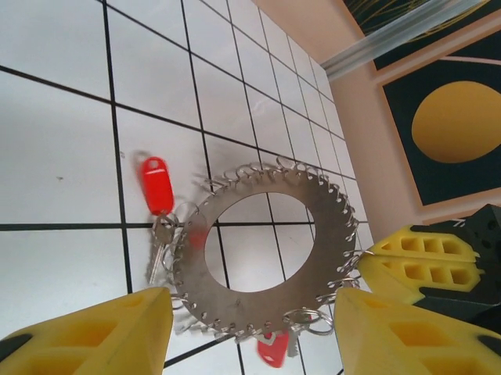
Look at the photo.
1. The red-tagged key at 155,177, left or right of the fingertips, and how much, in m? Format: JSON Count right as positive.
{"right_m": -0.08}
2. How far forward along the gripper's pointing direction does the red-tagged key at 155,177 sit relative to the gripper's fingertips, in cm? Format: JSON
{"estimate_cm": 15}
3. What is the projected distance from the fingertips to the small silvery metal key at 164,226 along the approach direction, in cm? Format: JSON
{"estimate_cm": 14}
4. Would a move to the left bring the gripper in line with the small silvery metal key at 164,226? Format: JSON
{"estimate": true}
